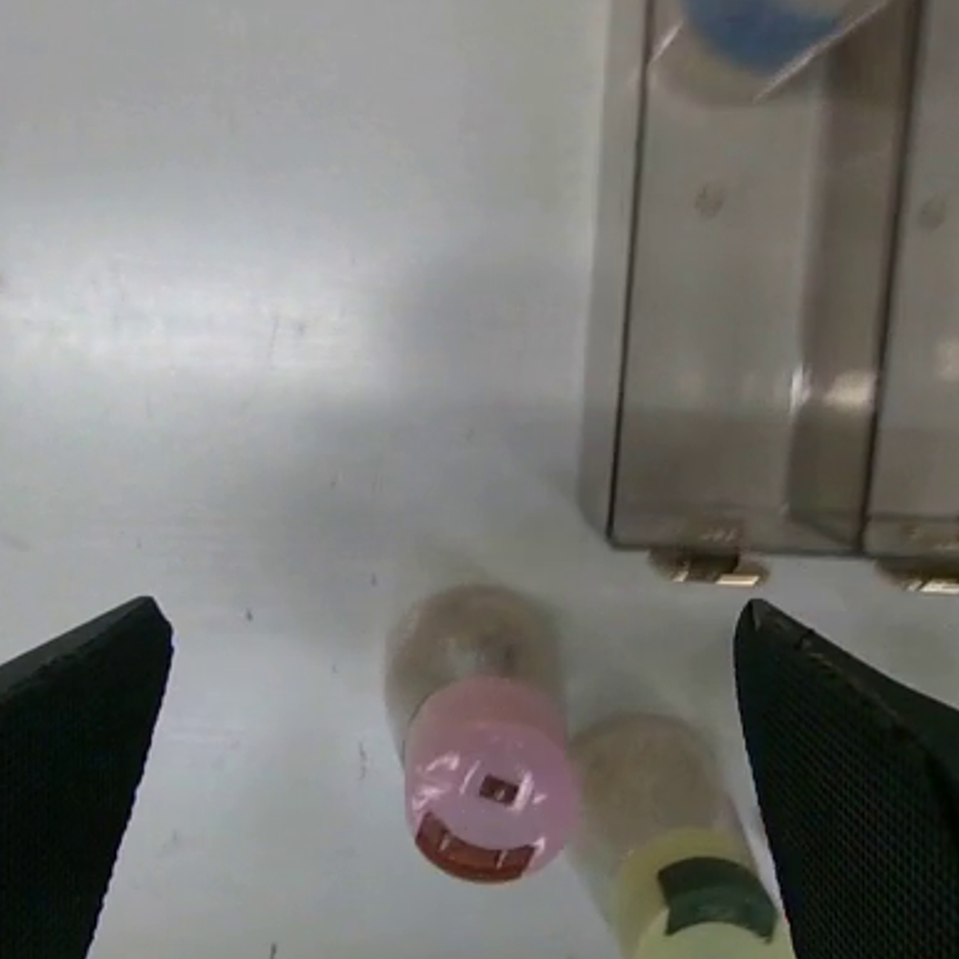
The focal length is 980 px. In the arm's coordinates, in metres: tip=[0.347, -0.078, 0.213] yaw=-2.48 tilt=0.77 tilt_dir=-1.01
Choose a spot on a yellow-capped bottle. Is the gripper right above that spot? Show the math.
Yellow-capped bottle: at (664, 858)
Going straight down, the gripper lands at: (420, 480)
Error right in the image ≈ 0.068 m
Error up in the image ≈ -0.103 m
Image right, in the arm's axes = (cos(yaw), sin(yaw)) = (cos(-2.48), sin(-2.48)) = (-0.789, -0.614)
Image up, in the arm's axes = (-sin(yaw), cos(yaw)) = (0.614, -0.789)
Move = error right × image right + error up × image up = 0.068 × (-0.789, -0.614) + (-0.103) × (0.614, -0.789) = (-0.117, 0.040) m
Target = tip + move = (0.347, -0.078) + (-0.117, 0.040) = (0.230, -0.038) m
Length of the move = √((-0.117)² + 0.040²) = 0.124 m
Lined up (within 0.02 m)? 0.124 ≥ 0.02, so no
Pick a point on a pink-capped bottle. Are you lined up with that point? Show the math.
Pink-capped bottle: at (475, 828)
Going straight down, the gripper lands at: (420, 480)
Error right in the image ≈ 0.012 m
Error up in the image ≈ -0.081 m
Image right, in the arm's axes = (cos(yaw), sin(yaw)) = (cos(-2.48), sin(-2.48)) = (-0.789, -0.614)
Image up, in the arm's axes = (-sin(yaw), cos(yaw)) = (0.614, -0.789)
Move = error right × image right + error up × image up = 0.012 × (-0.789, -0.614) + (-0.081) × (0.614, -0.789) = (-0.059, 0.057) m
Target = tip + move = (0.347, -0.078) + (-0.059, 0.057) = (0.288, -0.021) m
Length of the move = √((-0.059)² + 0.057²) = 0.082 m
Lined up (within 0.02 m)? 0.082 ≥ 0.02, so no
